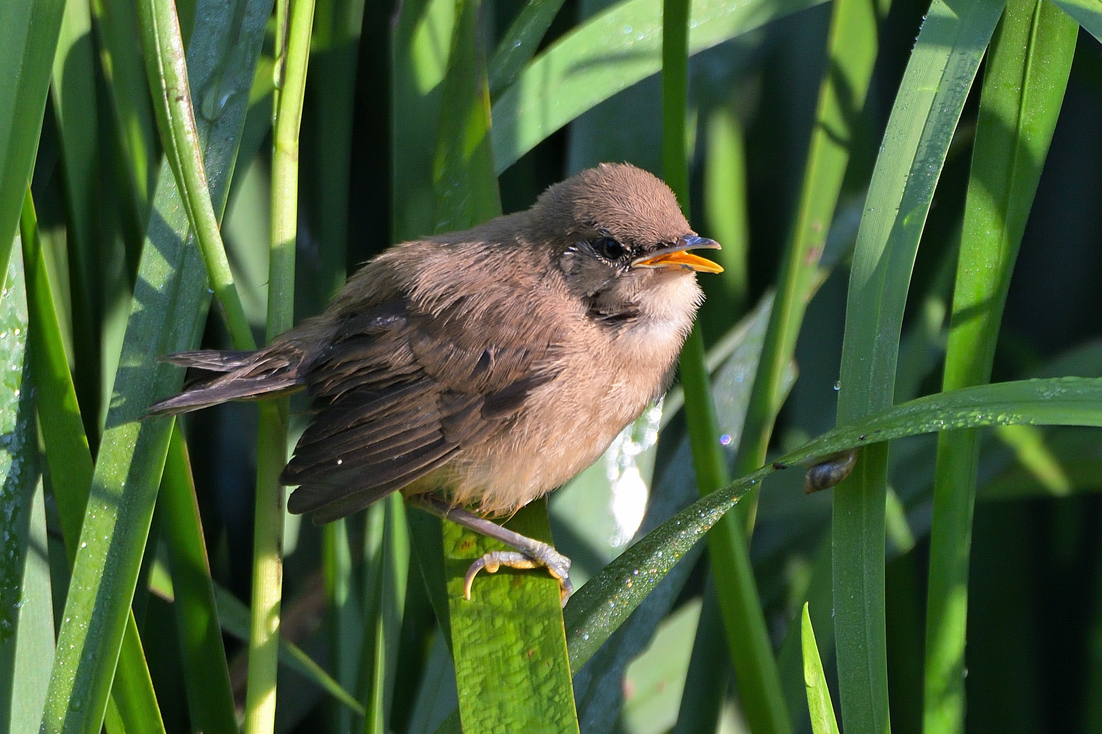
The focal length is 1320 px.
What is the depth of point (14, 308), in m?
0.187
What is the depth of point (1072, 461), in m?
0.245
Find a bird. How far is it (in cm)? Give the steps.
Pixel: (484, 357)
Opposite edges: (149, 410), (718, 247)
Apparent span = √((718 − 149)² + (410 − 247)²) = 592 px
Real span ≈ 10.0 cm
Distance = focal length × real span / apparent span = 1320 × 10.0 / 592 = 22.3 cm
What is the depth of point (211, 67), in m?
0.201
